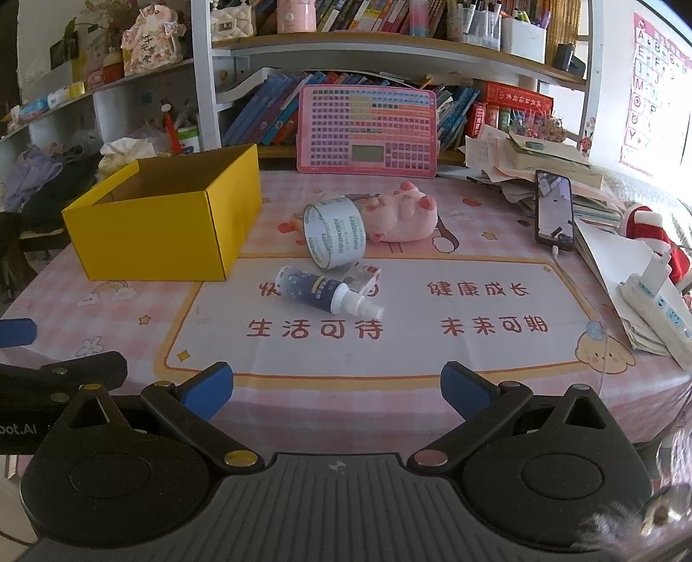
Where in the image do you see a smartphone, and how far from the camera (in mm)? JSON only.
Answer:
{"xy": [555, 210], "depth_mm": 455}

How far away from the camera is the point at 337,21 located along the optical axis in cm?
56.4

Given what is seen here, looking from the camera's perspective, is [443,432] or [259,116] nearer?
[443,432]

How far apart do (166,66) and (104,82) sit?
24.9 centimetres

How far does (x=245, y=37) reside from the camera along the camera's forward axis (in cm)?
53.5

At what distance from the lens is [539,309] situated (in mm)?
340

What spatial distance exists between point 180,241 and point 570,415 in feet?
1.253

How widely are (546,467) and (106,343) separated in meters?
0.388

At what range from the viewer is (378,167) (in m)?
0.685

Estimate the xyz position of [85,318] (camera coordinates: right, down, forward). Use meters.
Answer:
(-0.322, 0.040, 0.320)

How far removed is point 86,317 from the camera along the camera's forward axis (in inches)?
12.71

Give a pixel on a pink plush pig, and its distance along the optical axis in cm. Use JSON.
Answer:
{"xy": [400, 214], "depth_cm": 41.3}

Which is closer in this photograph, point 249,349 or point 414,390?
point 414,390

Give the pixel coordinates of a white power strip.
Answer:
(658, 311)

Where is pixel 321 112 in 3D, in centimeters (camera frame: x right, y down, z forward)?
(-3.3, -40.0, 65.8)

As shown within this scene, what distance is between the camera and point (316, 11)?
54.9 centimetres

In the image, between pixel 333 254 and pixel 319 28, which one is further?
pixel 319 28

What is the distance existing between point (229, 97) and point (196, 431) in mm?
797

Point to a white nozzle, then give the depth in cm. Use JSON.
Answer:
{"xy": [352, 303], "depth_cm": 31.7}

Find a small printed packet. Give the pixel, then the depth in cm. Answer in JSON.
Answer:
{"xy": [363, 277], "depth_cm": 36.4}

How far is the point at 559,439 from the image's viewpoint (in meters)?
0.053

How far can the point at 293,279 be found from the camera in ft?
1.102

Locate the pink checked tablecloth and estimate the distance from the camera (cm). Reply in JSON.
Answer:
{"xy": [389, 398], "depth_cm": 25.6}
